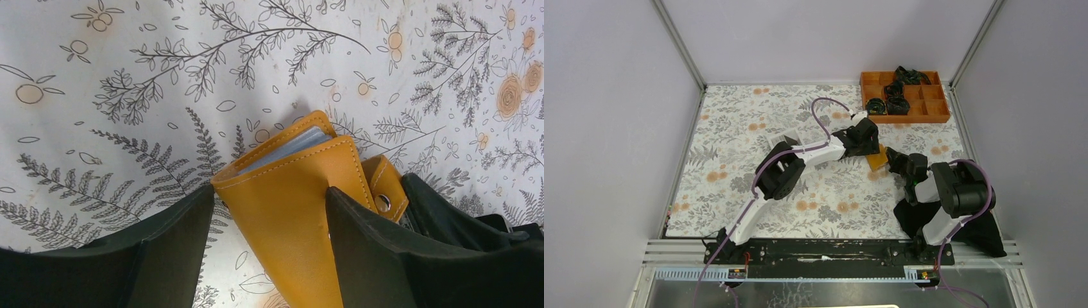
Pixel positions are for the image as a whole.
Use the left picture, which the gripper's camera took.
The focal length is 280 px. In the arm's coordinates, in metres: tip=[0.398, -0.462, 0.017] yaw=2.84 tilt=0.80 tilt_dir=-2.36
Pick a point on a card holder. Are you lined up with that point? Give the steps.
Card holder: pixel (296, 205)
Spot straight below the gripper: (269, 192)
Gap right in the image: about 0.009 m
Gap up in the image: about -0.006 m
Image right, in the arm's axes = (cos(yaw), sin(yaw)) = (cos(2.84), sin(2.84)) = (-0.955, 0.297)
Image up, in the arm's axes = (-sin(yaw), cos(yaw)) = (-0.297, -0.955)
Move = gap right * image right + gap up * image up = 0.009 * (-0.955, 0.297) + (-0.006) * (-0.297, -0.955) = (-0.007, 0.008) m
Goal = tip + move = (0.398, -0.462) + (-0.007, 0.008) = (0.391, -0.454) m
Distance to move = sqrt((-0.007)^2 + 0.008^2) = 0.011 m
Lined up (within 0.02 m)? 0.011 < 0.02, so yes
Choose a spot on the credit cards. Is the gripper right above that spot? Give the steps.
Credit cards: pixel (286, 150)
Spot straight below the gripper: (269, 192)
Gap right in the image: about 0.011 m
Gap up in the image: about 0.022 m
Image right, in the arm's axes = (cos(yaw), sin(yaw)) = (cos(2.84), sin(2.84)) = (-0.955, 0.297)
Image up, in the arm's axes = (-sin(yaw), cos(yaw)) = (-0.297, -0.955)
Move = gap right * image right + gap up * image up = 0.011 * (-0.955, 0.297) + 0.022 * (-0.297, -0.955) = (-0.017, -0.018) m
Goal = tip + move = (0.398, -0.462) + (-0.017, -0.018) = (0.381, -0.480) m
Distance to move = sqrt((-0.017)^2 + (-0.018)^2) = 0.025 m
Lined up (within 0.02 m)? 0.025 >= 0.02, so no
